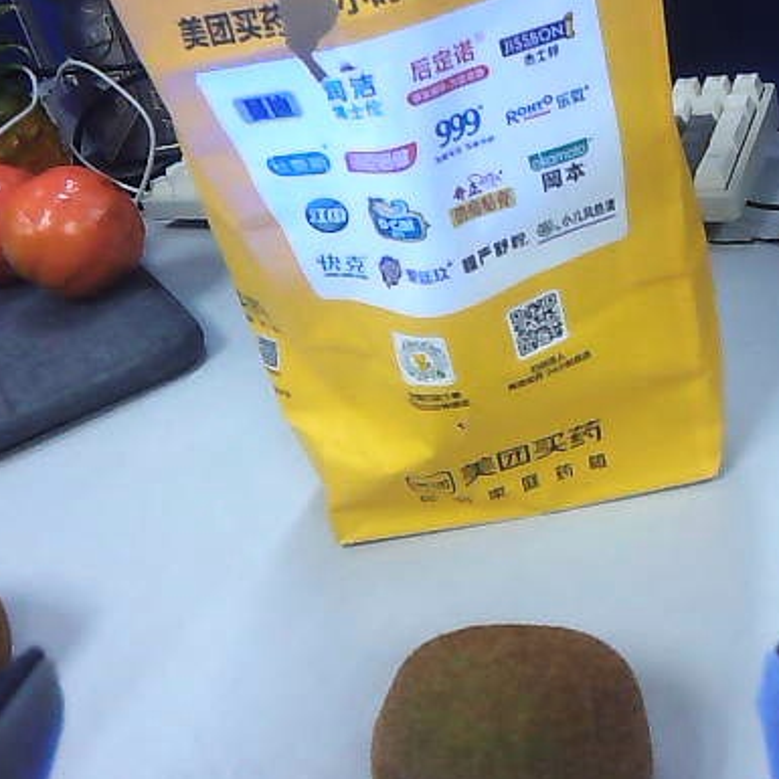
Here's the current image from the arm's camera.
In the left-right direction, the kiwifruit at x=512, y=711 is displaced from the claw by 1.1 cm to the right.
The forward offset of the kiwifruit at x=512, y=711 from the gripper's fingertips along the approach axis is 8.0 cm.
